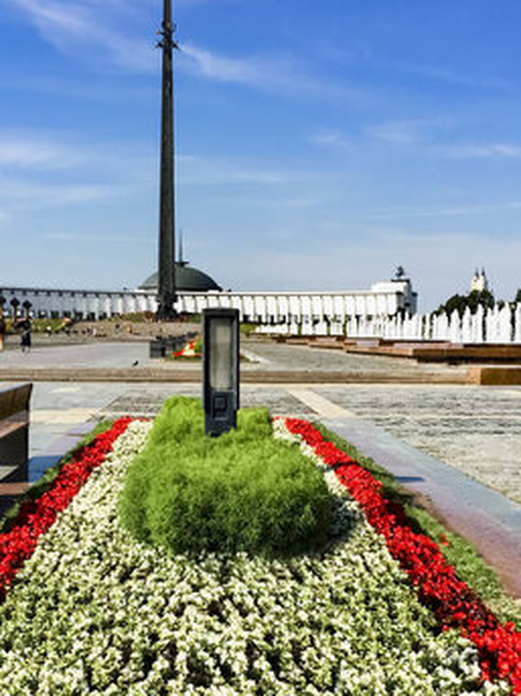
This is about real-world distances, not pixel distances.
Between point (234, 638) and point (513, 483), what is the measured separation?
5.40 metres

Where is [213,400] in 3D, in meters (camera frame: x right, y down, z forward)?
(-0.38, 0.44, 7.73)

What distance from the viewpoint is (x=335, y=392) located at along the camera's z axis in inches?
829

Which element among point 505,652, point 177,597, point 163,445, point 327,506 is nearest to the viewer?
point 505,652

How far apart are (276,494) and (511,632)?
1.72 m

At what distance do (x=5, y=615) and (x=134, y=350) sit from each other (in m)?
43.8

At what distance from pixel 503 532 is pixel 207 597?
286 centimetres

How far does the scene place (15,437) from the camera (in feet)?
30.0

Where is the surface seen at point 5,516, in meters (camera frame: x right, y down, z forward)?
(-1.86, 1.23, 6.87)

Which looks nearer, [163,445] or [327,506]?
[327,506]

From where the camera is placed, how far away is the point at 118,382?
2312cm

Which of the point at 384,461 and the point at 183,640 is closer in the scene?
the point at 183,640

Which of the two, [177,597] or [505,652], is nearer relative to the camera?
[505,652]

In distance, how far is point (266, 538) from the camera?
17.9ft

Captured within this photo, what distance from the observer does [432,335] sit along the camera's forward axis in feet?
214

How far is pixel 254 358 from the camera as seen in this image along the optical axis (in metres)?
39.4

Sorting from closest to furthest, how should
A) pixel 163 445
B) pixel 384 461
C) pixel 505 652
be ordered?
1. pixel 505 652
2. pixel 163 445
3. pixel 384 461

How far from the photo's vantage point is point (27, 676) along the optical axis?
3766mm

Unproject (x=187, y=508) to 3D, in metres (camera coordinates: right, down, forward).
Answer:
(-0.42, 0.93, 5.43)

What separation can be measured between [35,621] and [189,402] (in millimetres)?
4753

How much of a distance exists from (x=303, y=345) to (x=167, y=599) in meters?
56.7

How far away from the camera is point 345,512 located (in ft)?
21.9

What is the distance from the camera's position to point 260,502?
214 inches
